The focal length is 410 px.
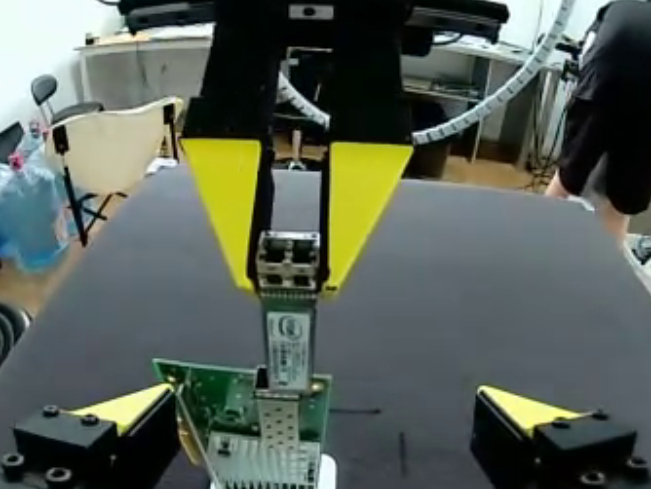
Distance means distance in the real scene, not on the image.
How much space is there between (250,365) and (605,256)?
46.7 cm

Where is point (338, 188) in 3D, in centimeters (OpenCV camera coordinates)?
(0.4, -1.8, 12.9)

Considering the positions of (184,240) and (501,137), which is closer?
(184,240)

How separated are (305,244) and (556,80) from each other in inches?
100.95

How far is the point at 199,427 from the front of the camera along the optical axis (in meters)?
0.158

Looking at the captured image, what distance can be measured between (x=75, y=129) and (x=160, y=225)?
3.017 feet

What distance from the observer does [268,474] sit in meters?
0.184

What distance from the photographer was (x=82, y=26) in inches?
84.61

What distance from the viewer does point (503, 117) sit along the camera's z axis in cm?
261.7

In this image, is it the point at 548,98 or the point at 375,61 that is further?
the point at 548,98

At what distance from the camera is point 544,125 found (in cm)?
224.4

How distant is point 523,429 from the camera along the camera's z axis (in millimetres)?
84

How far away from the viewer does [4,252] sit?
1.454 m

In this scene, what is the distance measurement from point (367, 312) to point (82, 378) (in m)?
0.258

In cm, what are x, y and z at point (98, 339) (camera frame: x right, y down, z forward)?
(-20.1, 8.5, 31.8)

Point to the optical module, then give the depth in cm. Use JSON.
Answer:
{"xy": [291, 324], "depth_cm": 12.6}

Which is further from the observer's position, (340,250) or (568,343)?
(568,343)

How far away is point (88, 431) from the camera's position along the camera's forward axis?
70mm
